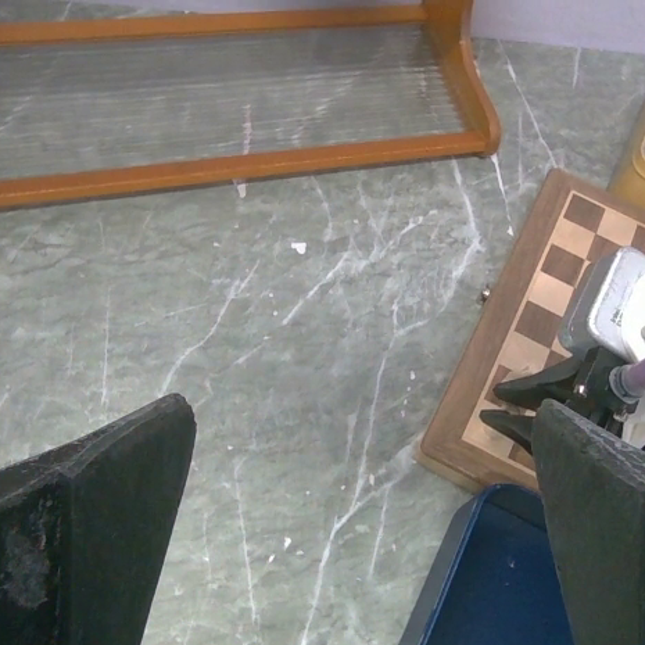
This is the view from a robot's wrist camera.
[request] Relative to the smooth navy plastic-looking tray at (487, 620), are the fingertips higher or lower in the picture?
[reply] The fingertips are higher in the picture.
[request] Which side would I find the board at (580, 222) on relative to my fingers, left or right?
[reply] Pretty sure it's right.
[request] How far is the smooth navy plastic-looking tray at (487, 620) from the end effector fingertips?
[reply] Roughly 28.0 cm.
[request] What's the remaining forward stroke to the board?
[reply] It's 31.0 cm.
